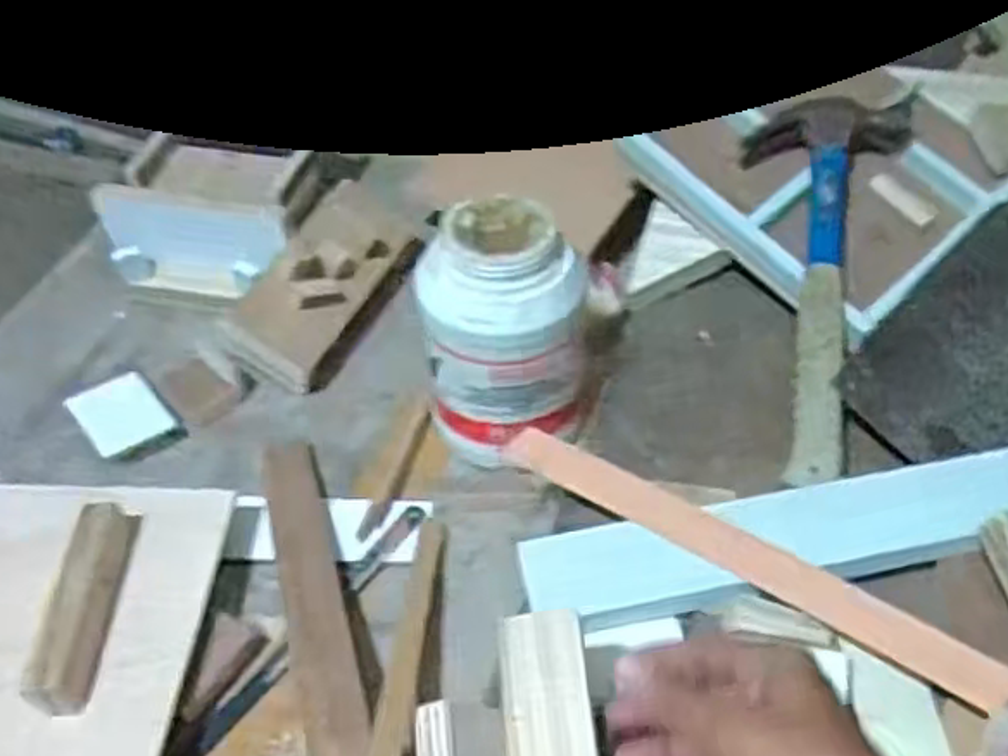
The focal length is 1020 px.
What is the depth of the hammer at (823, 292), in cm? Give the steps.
Edge pixels: (825, 95), (825, 482)
Physical size across the line of sight ~ 23.7 cm
Size in the image = 482 - 95 = 387 px
Distance from the camera = focal length * physical size / size in the image = 1020 * 23.7 / 387 = 62.5 cm
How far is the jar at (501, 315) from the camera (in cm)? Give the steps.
Edge pixels: (458, 203), (499, 465)
Physical size across the line of sight ~ 15.3 cm
Size in the image = sqrt((499 - 458)**2 + (465 - 203)**2) = 265 px
Distance from the camera = focal length * physical size / size in the image = 1020 * 15.3 / 265 = 58.9 cm
